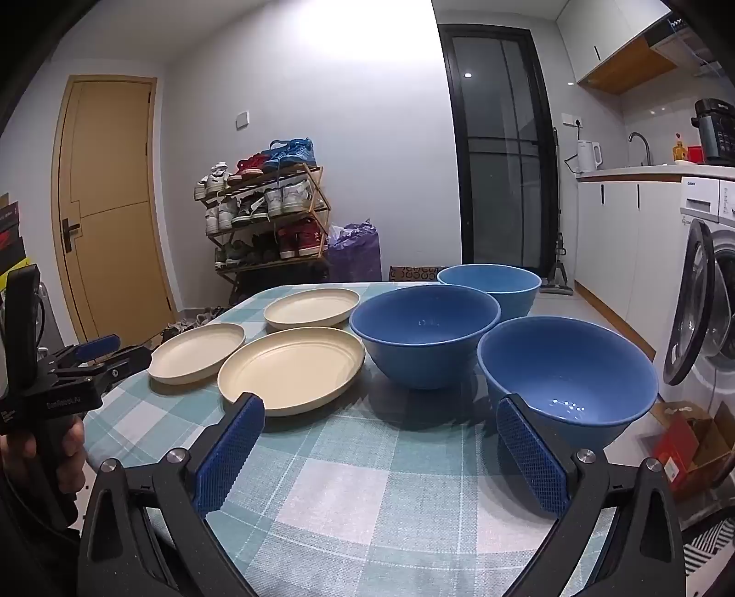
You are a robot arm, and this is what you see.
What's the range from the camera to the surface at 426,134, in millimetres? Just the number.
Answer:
1136
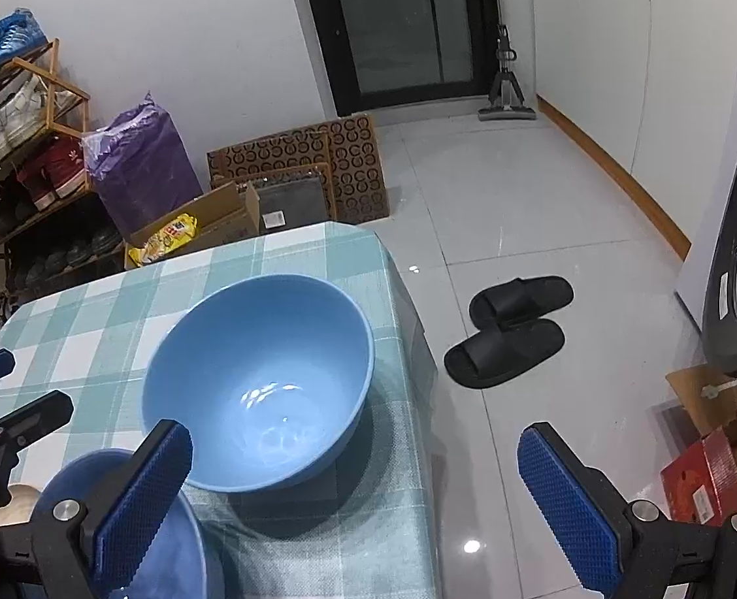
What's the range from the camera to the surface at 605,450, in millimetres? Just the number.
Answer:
641
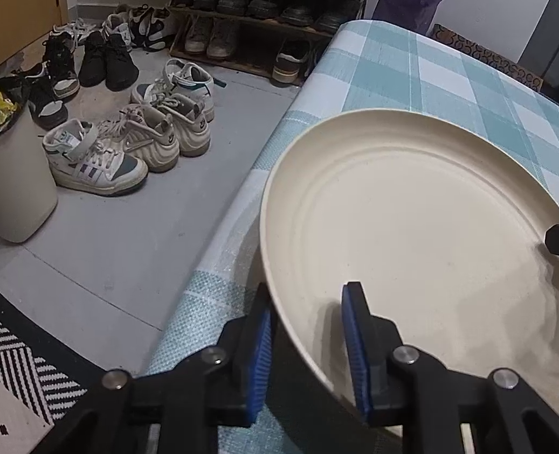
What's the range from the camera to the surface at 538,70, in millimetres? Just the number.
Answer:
1351
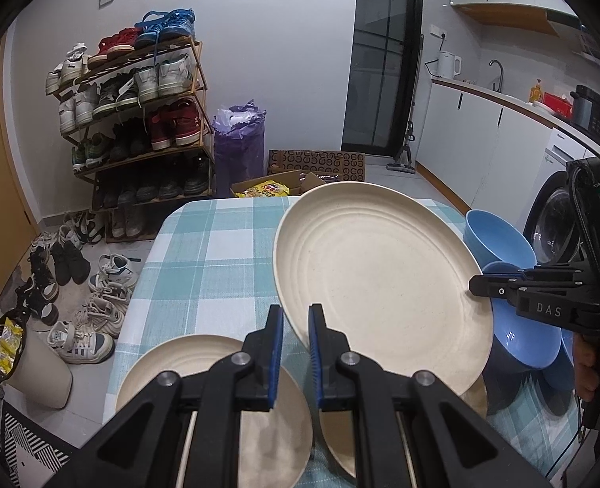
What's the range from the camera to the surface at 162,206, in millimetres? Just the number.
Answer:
1110
